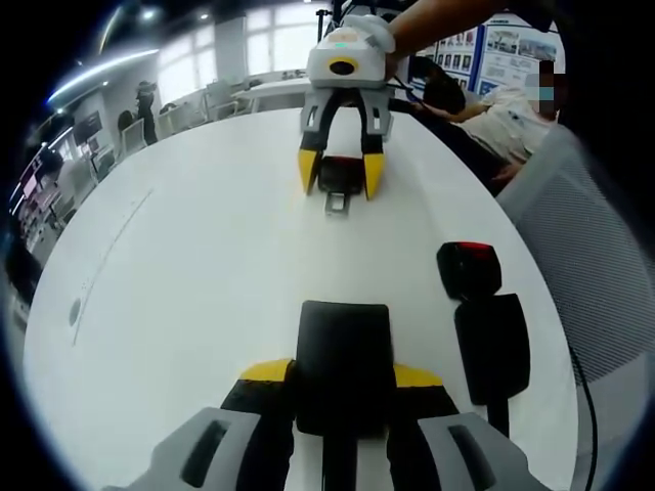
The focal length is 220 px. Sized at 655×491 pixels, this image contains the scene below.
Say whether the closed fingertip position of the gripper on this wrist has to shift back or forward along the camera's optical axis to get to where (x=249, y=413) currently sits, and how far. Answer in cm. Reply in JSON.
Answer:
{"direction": "back", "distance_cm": 5.6}

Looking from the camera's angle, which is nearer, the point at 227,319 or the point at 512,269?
the point at 227,319

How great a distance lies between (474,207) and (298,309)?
0.823 feet

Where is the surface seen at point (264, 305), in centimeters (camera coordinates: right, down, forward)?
(-5.2, 3.0, 14.6)

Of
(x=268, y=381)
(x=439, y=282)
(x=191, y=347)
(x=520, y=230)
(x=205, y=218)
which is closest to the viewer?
(x=268, y=381)

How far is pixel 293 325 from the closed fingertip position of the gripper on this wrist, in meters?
0.044

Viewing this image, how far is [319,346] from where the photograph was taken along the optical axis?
101mm

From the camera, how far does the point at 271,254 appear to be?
6.91 inches

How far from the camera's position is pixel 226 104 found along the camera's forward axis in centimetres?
209.0

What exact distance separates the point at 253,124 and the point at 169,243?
414mm

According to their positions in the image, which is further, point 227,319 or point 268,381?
point 227,319

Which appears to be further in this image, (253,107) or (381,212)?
(253,107)

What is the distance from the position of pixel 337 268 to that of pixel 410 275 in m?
0.060

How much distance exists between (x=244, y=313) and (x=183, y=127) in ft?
13.774

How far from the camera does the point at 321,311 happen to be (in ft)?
0.368

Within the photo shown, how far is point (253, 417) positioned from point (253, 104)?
7.695 feet

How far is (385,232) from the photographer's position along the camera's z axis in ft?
0.644

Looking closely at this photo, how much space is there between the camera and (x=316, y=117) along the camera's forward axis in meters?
0.200

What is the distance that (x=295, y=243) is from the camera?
0.183 metres

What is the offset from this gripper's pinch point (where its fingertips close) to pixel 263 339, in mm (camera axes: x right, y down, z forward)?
(-52, -9, 15)

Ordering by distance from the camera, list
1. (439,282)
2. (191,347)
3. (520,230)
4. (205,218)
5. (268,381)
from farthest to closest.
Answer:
(520,230)
(205,218)
(439,282)
(191,347)
(268,381)

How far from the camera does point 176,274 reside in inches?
6.16

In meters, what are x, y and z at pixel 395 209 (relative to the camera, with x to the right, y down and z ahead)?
(0.062, -0.058, 0.220)

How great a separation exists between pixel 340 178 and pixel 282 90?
216.0cm

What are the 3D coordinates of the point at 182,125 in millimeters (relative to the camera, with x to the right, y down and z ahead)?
(-2655, -2369, 2441)

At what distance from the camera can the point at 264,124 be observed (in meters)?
0.424

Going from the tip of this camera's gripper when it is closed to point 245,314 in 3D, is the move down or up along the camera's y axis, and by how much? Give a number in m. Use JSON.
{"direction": "up", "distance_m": 0.022}
